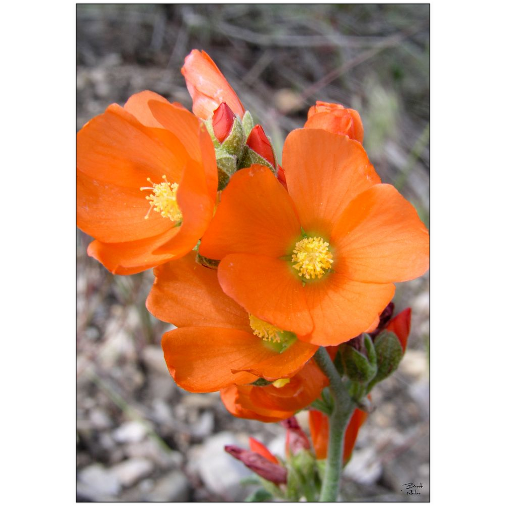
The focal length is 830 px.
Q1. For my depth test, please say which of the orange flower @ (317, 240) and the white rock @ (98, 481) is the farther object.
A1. the white rock

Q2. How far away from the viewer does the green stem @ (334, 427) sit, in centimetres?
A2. roughly 12.7 centimetres

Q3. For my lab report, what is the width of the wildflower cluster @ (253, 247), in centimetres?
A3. roughly 5.1 centimetres

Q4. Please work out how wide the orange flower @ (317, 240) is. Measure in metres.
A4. roughly 0.029 metres

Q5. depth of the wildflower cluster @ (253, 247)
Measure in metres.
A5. roughly 0.110 metres

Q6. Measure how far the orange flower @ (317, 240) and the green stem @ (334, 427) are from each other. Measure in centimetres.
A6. roughly 3.2 centimetres

